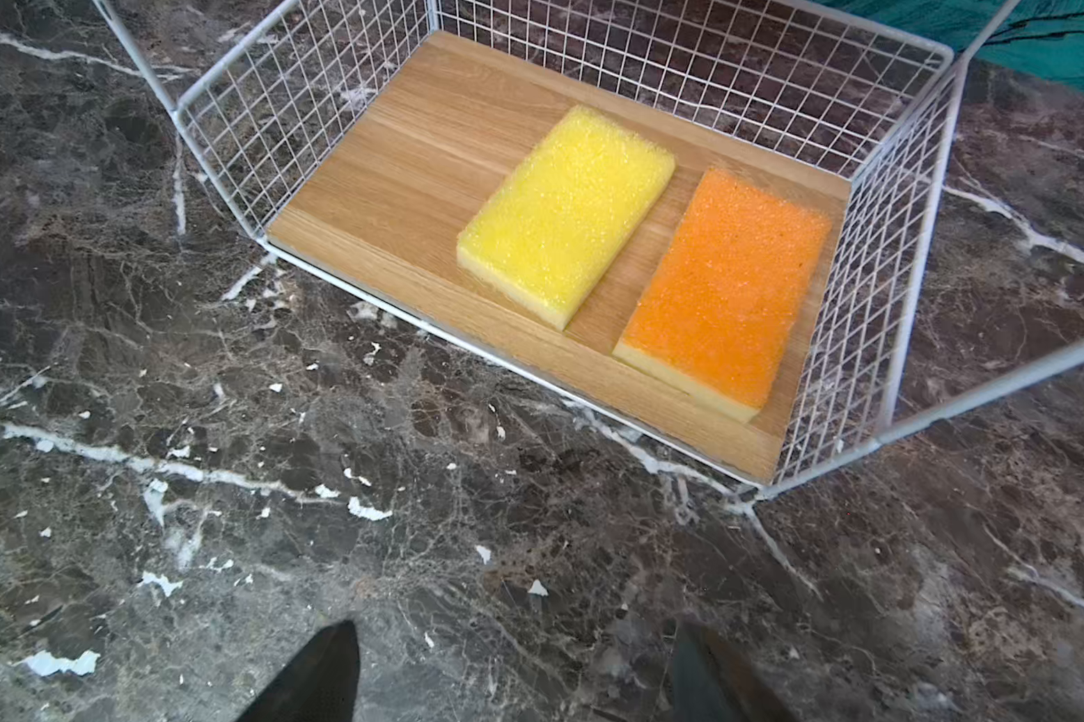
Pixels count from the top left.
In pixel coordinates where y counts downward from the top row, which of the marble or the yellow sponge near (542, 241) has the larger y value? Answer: the marble
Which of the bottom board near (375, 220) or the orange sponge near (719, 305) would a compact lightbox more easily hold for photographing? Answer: the orange sponge
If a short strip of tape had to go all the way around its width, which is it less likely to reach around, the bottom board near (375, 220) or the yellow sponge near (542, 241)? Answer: the bottom board
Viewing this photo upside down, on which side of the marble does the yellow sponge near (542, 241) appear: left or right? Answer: left
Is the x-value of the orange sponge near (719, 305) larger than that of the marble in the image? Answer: yes
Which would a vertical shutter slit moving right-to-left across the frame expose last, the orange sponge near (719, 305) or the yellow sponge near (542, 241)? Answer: the yellow sponge
